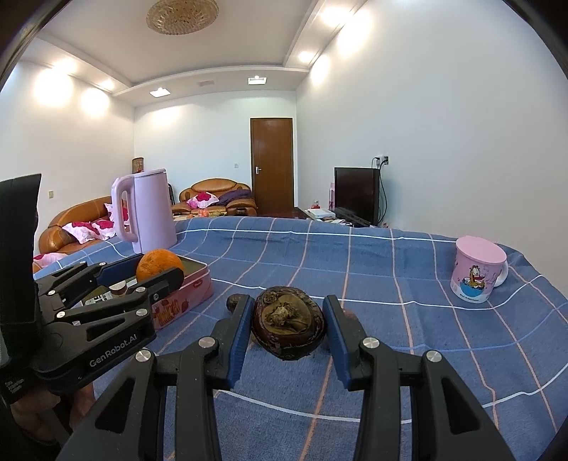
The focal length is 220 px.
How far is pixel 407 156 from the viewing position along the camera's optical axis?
49.88 inches

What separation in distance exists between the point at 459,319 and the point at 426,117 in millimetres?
1346

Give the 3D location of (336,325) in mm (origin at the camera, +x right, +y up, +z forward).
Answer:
(21, -35, 87)

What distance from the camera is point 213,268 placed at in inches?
16.10

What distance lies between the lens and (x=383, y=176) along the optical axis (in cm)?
159.5

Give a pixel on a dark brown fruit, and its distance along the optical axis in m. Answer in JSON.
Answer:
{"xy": [288, 323], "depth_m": 0.099}

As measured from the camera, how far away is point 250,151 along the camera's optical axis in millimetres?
4087

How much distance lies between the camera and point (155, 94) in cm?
297.3

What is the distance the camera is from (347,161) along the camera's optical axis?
218.6 cm

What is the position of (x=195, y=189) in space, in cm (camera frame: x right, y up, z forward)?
(-169.1, 101.4, 370.7)

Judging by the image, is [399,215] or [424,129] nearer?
[424,129]

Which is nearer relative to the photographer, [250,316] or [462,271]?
[250,316]

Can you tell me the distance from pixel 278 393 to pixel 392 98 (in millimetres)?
1846

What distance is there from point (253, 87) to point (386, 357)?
482.3 cm

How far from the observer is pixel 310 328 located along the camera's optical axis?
98 mm

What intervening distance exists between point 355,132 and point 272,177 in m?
2.64

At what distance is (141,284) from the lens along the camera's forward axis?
12.4cm

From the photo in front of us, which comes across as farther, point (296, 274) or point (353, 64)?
point (353, 64)
